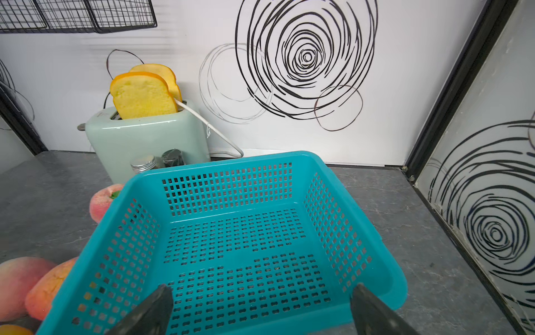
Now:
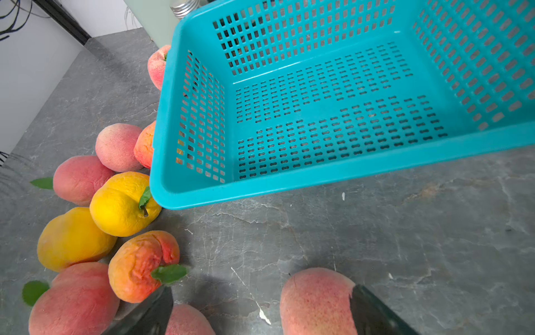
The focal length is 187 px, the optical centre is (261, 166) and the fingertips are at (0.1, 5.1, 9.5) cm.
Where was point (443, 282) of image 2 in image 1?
out of view
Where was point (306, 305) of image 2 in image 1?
out of view
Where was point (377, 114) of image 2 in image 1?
[281, 267]
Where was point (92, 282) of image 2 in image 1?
out of view
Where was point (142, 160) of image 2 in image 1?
[31, 310]
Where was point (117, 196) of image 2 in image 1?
out of view
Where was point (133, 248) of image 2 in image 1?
out of view
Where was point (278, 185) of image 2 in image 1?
out of view
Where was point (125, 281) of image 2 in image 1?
out of view
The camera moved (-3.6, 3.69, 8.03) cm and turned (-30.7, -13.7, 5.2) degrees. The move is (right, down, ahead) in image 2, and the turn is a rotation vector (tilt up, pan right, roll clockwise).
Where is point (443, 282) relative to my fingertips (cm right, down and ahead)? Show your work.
Match in image 1: out of view, so can't triangulate
Depth: about 17.0 cm
Right of the camera: about 16.6 cm
Down from the camera: about 9.8 cm
From the fingertips = (right, down, depth) - fingertips = (16.6, 9.8, 17.0) - (0.1, 5.1, 9.5) = (16.5, 4.7, 7.5) cm
Between the fingers? no
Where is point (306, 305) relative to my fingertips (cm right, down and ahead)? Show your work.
Match in image 1: out of view, so can't triangulate
Depth: about 14.0 cm
Right of the camera: about 3.4 cm
Down from the camera: about 9.7 cm
From the fingertips = (right, down, depth) - fingertips = (3.4, 9.7, 14.0) - (0.1, 5.1, 9.5) = (3.3, 4.6, 4.5) cm
Between the fingers? no
